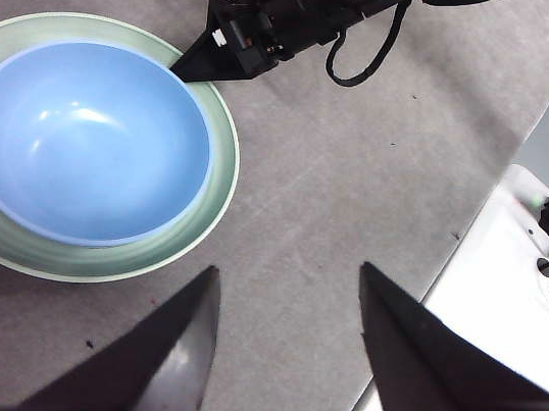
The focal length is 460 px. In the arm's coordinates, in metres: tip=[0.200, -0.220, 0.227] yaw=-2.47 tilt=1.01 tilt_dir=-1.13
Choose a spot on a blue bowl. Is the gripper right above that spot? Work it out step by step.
Blue bowl: pixel (87, 138)
Going straight down, the gripper lands at: (175, 400)
Gap right in the image ~ -0.090 m
Gap up in the image ~ 0.162 m
Image right, in the arm's axes = (cos(yaw), sin(yaw)) = (cos(-2.47), sin(-2.47)) = (-0.783, -0.622)
Image up, in the arm's axes = (-sin(yaw), cos(yaw)) = (0.622, -0.783)
Move = gap right * image right + gap up * image up = -0.090 * (-0.783, -0.622) + 0.162 * (0.622, -0.783) = (0.171, -0.071) m
New position = tip + move = (0.200, -0.220) + (0.171, -0.071) = (0.371, -0.291) m
Length of the move = sqrt(0.171**2 + (-0.071)**2) = 0.185 m
Lined up (within 0.02 m)? 0.185 >= 0.02, so no
